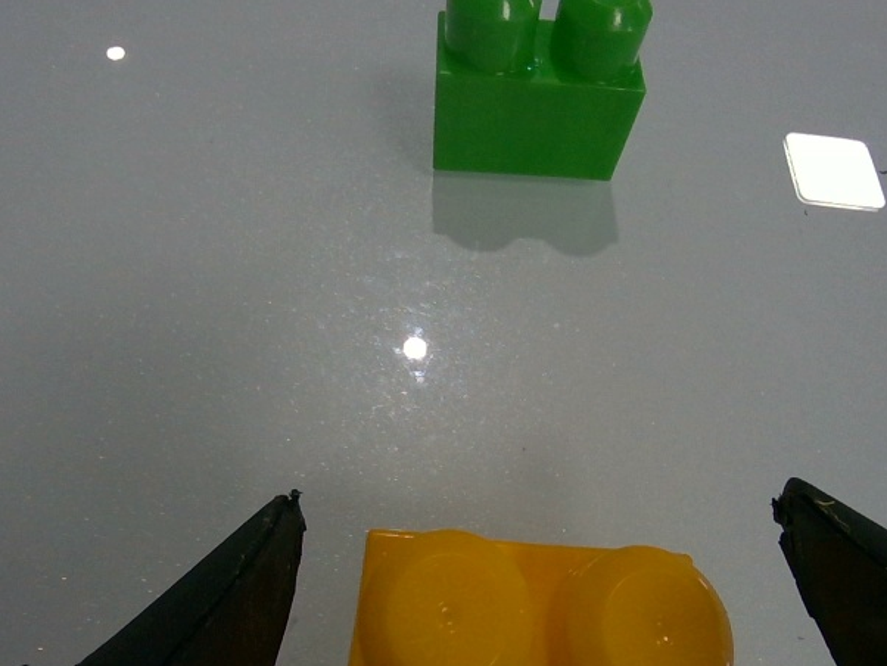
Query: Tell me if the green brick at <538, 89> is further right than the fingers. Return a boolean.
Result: true
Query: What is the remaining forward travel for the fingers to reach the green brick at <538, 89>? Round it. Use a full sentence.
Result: Counting only the direction the gripper points, the green brick at <538, 89> is ahead of the jaw tips by 11 centimetres.
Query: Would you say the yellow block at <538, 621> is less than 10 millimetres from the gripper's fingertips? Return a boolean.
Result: false
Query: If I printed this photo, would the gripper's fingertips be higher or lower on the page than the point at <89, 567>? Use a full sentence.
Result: In the photo, the gripper's fingertips appear higher than the point at <89, 567>.
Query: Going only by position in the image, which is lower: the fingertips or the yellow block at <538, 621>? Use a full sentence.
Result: The yellow block at <538, 621> is lower in the image.
